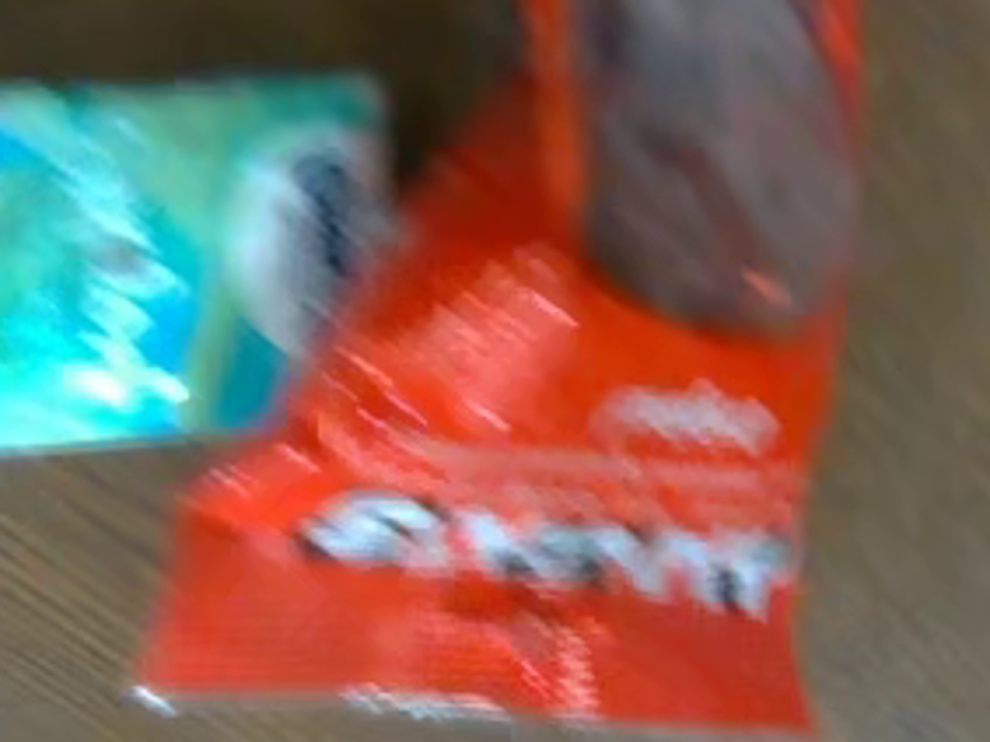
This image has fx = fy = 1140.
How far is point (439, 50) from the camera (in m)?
0.20
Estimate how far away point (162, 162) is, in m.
0.17
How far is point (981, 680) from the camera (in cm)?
21.8
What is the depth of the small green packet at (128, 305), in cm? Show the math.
True size ≈ 5.3 cm
Edge pixels: (124, 88), (131, 441)
Size in pixels = √((131 - 124)² + (441 - 88)²) = 353 px
Distance = focal length × true size / size in pixels = 1140 × 5.3 / 353 = 17.1 cm
